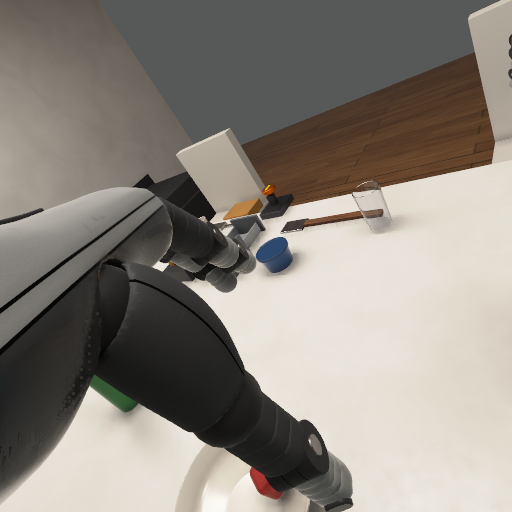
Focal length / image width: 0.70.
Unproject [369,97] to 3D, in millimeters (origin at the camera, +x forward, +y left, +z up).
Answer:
(4464, -1394, 1946)

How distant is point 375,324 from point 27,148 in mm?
3781

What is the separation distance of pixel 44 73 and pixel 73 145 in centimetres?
71.2

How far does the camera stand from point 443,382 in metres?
0.572

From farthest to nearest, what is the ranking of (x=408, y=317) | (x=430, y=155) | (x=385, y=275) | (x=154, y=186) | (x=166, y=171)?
(x=166, y=171) → (x=154, y=186) → (x=430, y=155) → (x=385, y=275) → (x=408, y=317)

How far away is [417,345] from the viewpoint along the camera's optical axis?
0.644 meters

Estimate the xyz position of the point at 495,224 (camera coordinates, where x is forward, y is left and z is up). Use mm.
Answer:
(764, -503, 66)

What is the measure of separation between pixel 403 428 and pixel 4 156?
12.714ft

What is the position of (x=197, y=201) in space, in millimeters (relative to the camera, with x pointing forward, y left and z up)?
(3599, 579, 540)

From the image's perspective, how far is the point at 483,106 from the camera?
2824 millimetres

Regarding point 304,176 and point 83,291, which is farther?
point 304,176

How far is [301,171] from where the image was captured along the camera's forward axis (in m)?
3.778

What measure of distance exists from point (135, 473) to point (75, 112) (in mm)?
3941

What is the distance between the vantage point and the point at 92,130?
389.6 centimetres

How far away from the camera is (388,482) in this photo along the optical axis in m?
0.507

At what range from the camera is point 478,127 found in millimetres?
2630

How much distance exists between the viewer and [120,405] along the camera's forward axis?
0.909 metres

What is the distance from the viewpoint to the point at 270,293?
99.8cm

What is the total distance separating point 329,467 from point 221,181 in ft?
7.623

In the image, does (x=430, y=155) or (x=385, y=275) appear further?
(x=430, y=155)

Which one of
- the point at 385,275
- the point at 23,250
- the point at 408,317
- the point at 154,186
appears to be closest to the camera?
the point at 23,250

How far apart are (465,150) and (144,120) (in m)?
3.476
